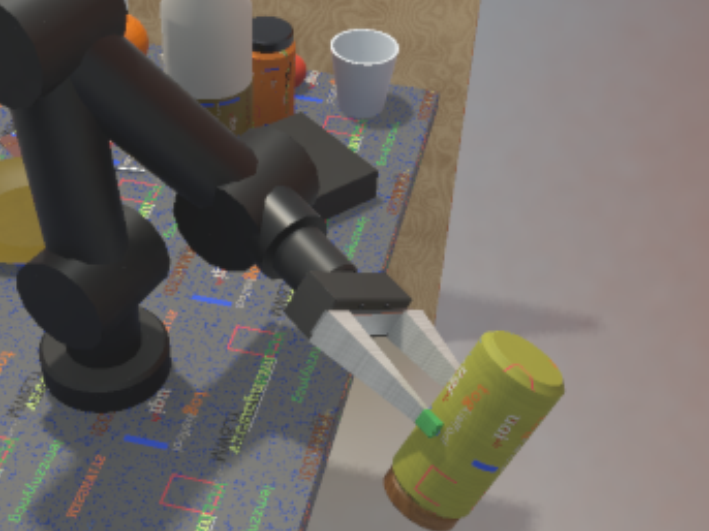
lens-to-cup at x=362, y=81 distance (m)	1.36
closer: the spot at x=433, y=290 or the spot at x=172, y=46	spot at x=172, y=46
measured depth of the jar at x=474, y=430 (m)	0.83
